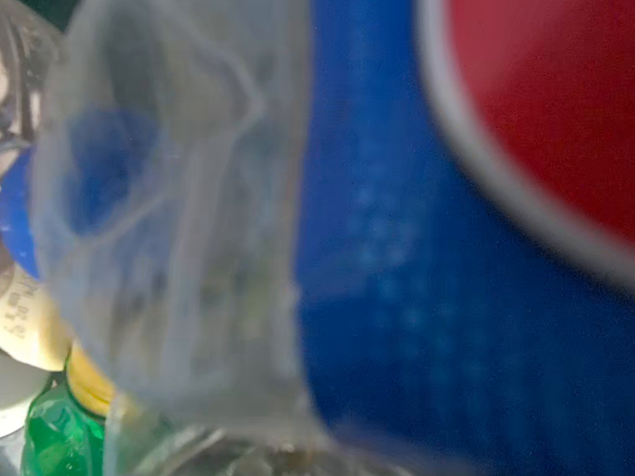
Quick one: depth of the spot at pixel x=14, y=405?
Approx. 0.122 metres
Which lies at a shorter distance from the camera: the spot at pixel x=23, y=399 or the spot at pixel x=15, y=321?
The spot at pixel x=15, y=321
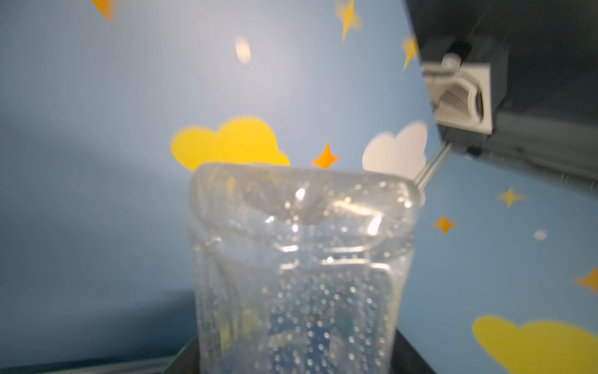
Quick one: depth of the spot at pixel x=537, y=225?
Approx. 0.516 metres
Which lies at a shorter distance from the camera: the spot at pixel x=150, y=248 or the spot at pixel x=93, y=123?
The spot at pixel x=93, y=123
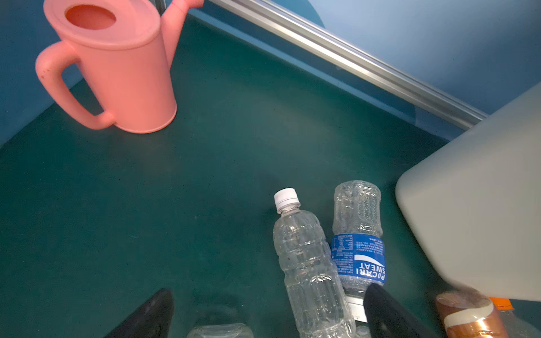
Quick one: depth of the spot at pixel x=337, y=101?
Approx. 0.401 metres
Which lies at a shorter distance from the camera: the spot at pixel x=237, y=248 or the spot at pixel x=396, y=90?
The spot at pixel x=237, y=248
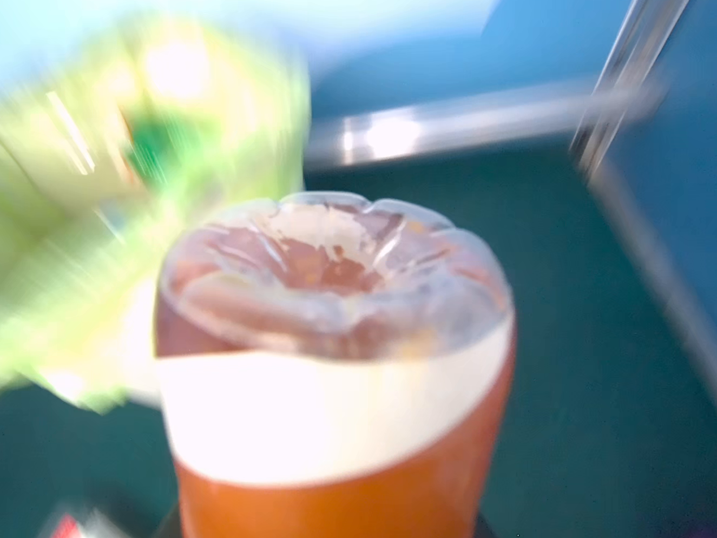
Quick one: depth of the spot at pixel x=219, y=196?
Approx. 0.185 metres
